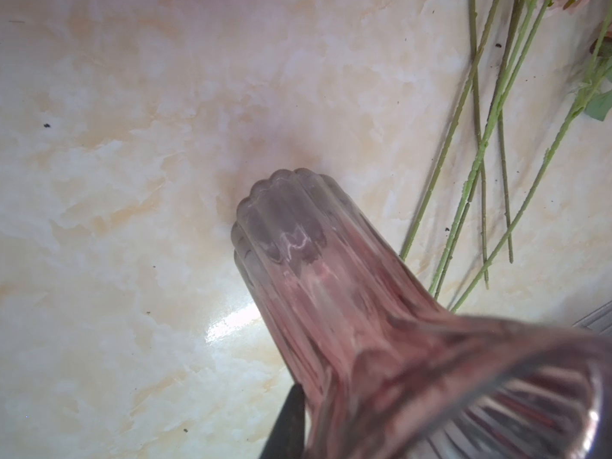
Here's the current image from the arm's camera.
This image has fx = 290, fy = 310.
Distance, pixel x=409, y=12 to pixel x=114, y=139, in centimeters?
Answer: 24.5 centimeters
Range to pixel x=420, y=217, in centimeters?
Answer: 28.6 centimeters
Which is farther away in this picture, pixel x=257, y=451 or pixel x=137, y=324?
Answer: pixel x=257, y=451
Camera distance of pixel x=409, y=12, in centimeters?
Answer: 23.7 centimeters
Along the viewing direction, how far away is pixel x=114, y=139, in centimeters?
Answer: 21.2 centimeters
